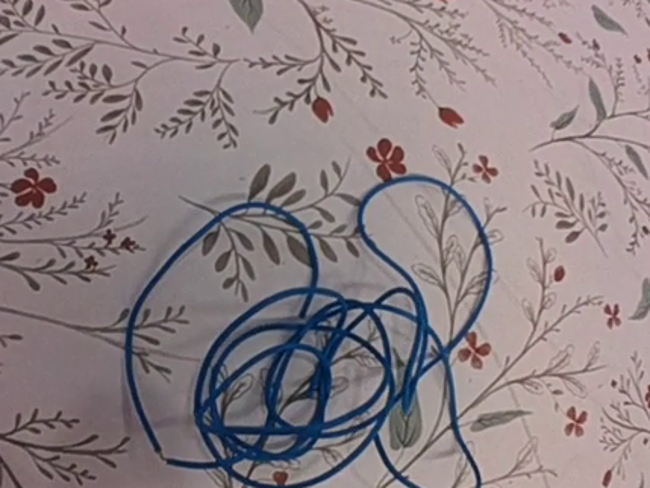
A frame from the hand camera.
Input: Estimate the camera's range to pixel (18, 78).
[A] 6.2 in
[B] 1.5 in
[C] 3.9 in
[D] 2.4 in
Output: [A] 6.2 in
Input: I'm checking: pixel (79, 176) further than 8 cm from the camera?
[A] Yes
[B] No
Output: [A] Yes
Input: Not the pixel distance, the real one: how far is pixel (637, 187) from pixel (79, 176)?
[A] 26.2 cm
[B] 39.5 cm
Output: [A] 26.2 cm
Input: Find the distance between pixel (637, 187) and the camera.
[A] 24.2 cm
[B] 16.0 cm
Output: [A] 24.2 cm
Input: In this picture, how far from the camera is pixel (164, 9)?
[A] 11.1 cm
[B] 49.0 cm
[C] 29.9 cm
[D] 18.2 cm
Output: [D] 18.2 cm
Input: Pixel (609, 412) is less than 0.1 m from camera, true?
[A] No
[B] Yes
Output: [A] No
